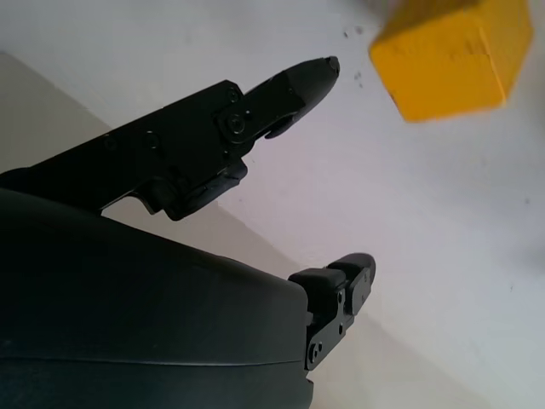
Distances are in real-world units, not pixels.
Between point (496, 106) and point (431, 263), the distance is 11.2 in.
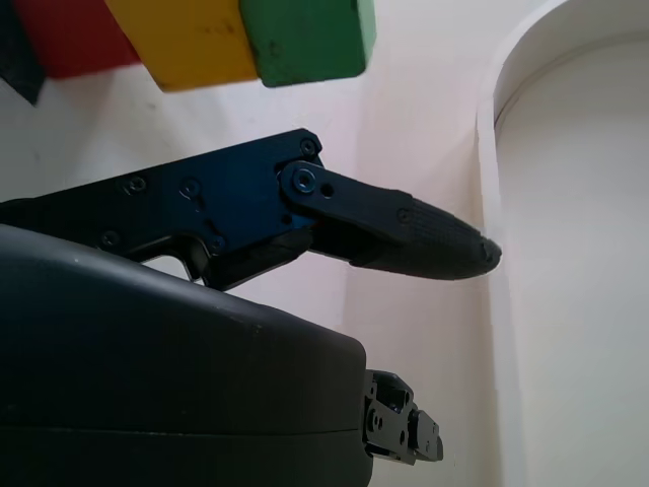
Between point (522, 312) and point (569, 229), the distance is 7.6 in.
